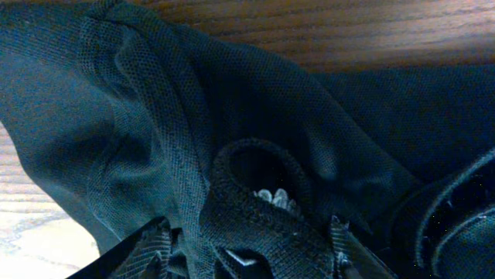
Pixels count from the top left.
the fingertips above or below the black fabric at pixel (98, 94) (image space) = below
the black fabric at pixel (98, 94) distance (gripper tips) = 0.084 m
